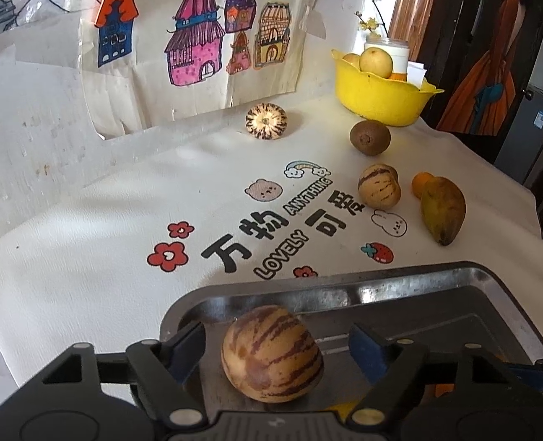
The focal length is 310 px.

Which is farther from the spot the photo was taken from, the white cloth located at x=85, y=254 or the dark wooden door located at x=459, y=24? the dark wooden door
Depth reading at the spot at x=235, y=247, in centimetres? 24.8 cm
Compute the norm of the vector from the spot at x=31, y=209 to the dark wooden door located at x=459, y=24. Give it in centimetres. 99.7 cm
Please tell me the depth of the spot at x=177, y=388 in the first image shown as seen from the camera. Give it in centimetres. 7.0 cm
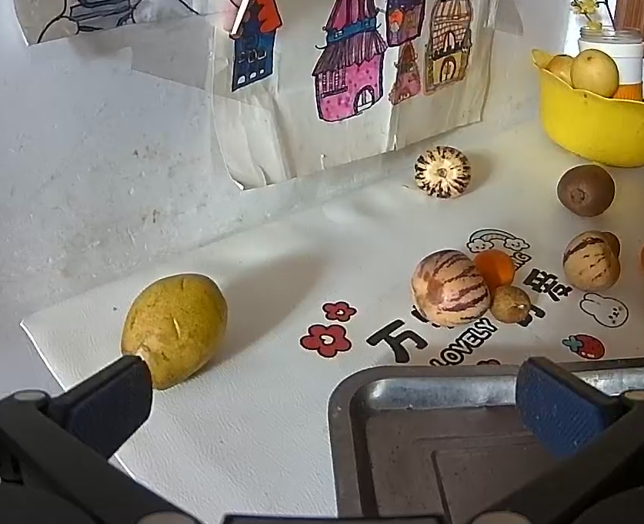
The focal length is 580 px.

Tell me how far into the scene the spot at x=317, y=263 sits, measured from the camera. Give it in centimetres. 43.4 cm
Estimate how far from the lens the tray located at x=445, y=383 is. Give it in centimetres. 31.4 cm
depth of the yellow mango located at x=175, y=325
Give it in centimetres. 29.7 cm
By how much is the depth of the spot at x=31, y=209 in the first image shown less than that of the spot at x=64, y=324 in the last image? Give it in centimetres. 11.2 cm
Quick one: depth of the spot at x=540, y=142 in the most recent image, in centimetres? 66.6 cm
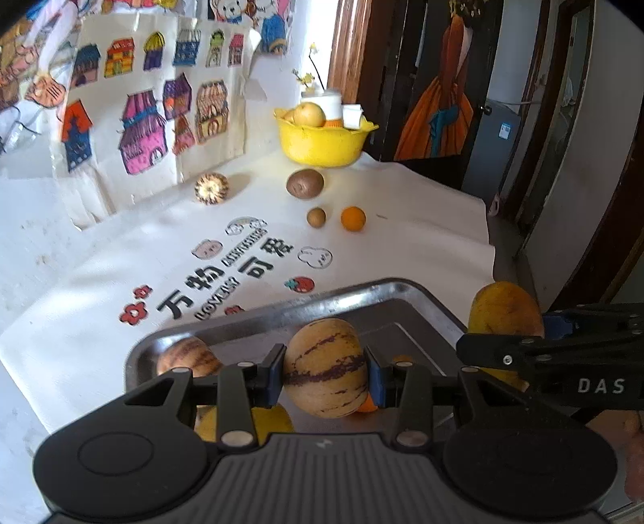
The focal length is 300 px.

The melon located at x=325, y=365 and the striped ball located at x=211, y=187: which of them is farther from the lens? the striped ball
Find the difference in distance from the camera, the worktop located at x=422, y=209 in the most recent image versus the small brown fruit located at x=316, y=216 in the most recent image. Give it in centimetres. 10.4 cm
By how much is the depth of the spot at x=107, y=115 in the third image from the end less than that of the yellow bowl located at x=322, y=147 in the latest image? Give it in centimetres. 27.4 cm
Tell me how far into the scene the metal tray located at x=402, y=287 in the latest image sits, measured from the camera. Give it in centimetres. 32.2 cm
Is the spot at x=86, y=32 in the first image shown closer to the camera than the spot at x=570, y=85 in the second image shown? yep
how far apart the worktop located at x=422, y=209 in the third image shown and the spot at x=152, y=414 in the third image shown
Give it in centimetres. 51.9 cm
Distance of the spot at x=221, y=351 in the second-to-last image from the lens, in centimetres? 34.7 cm
